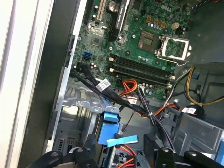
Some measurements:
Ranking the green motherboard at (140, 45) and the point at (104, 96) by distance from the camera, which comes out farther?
green motherboard at (140, 45)
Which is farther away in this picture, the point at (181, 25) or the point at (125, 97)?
point at (181, 25)
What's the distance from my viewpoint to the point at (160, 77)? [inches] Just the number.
12.7
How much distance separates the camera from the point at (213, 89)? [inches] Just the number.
13.5
